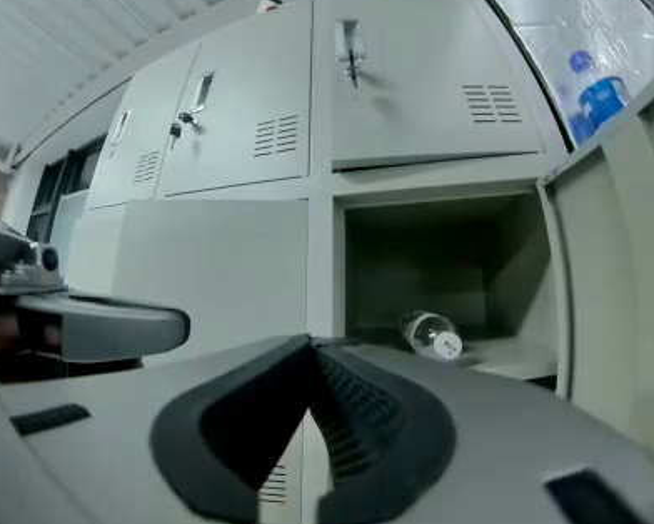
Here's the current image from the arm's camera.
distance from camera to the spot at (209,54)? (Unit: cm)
approximately 39.5 centimeters

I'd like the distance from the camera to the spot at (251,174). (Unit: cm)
approximately 32.2 centimeters

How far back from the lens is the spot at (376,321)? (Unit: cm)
approximately 66.0 centimeters

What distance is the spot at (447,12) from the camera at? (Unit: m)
approximately 0.259 meters

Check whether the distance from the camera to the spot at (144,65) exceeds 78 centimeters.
yes

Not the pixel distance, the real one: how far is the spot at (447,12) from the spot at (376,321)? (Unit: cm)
approximately 67.3 centimeters

